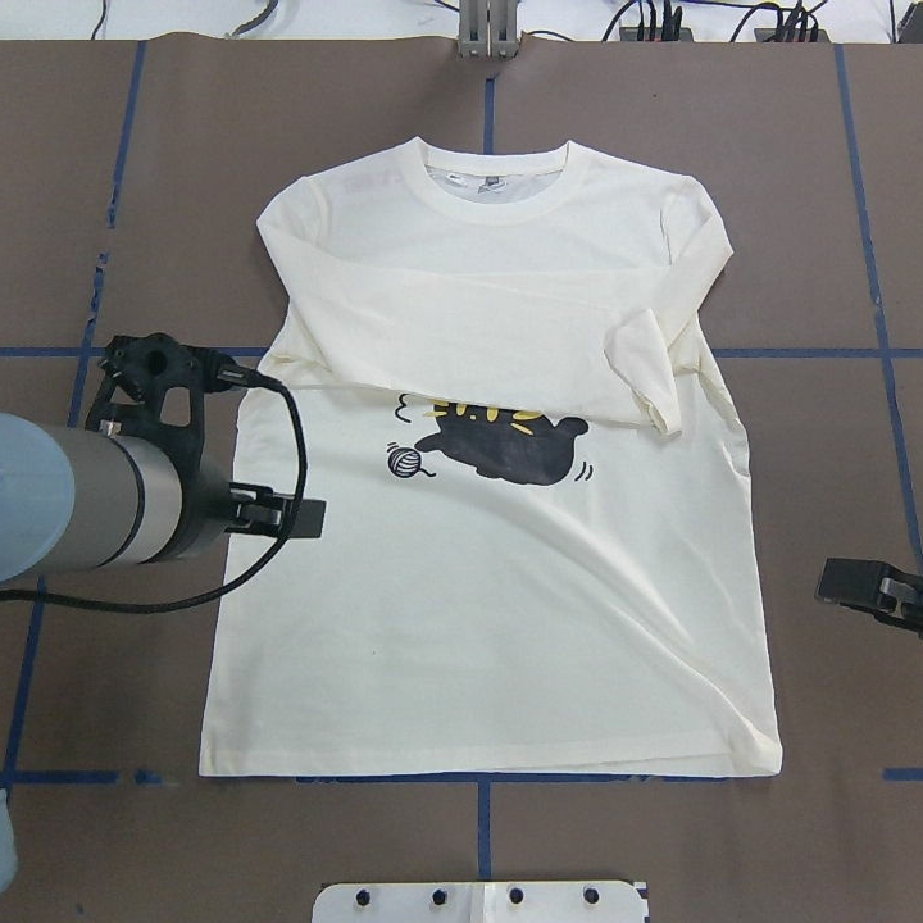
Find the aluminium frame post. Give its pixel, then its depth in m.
(487, 28), 0.989 m
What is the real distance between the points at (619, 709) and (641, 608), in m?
0.09
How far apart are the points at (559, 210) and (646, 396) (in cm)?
24.1
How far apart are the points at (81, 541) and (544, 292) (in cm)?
58.0
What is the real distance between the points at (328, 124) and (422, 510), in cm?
46.2
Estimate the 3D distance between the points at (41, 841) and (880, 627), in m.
0.74
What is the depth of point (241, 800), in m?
0.75
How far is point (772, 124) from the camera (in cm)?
100.7
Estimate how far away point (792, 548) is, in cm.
82.8
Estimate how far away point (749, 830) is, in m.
0.74
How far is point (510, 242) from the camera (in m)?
0.94
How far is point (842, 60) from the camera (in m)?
1.04
